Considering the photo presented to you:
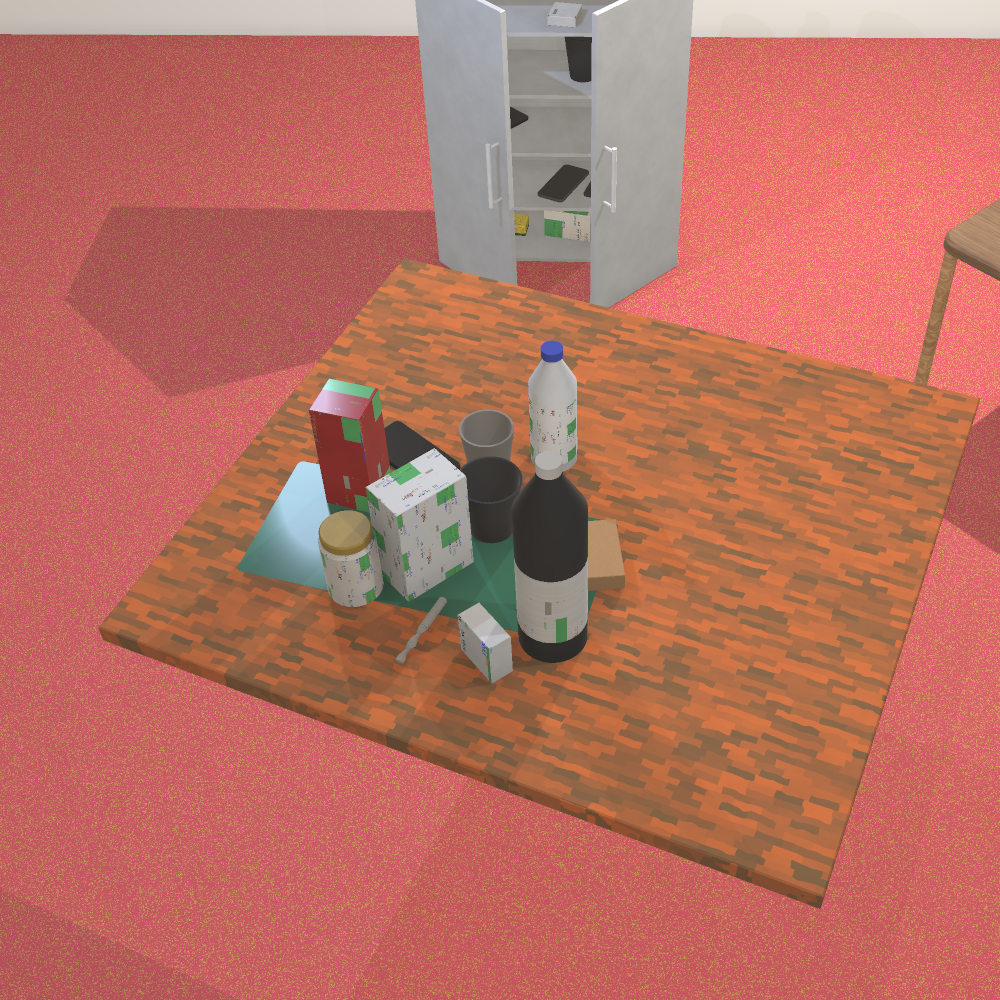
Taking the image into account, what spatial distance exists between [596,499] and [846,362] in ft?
4.873

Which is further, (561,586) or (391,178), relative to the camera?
(391,178)

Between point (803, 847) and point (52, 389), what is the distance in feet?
7.592

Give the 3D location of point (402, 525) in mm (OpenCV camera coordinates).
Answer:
(-120, 31, 1654)

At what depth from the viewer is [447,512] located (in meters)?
1.698

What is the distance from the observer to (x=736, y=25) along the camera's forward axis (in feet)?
13.859

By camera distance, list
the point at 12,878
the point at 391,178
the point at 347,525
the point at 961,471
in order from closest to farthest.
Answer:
the point at 347,525 → the point at 12,878 → the point at 961,471 → the point at 391,178

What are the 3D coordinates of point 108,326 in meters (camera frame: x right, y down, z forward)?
(-0.981, -0.435, 3.367)

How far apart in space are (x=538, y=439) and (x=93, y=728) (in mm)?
1164

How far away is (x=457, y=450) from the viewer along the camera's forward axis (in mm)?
1949

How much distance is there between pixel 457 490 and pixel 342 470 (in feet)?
0.701

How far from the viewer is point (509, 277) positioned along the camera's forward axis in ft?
10.718

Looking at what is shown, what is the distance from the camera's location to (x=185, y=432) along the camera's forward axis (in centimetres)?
308.3

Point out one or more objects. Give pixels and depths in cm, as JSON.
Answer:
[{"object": "cup", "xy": [491, 487], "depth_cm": 183.5}, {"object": "box", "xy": [485, 642], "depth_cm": 161.5}]

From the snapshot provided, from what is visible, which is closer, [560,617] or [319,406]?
[560,617]

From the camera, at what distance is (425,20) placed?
2.993 metres

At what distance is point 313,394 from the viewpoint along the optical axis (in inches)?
80.63

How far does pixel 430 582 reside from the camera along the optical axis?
5.775 ft
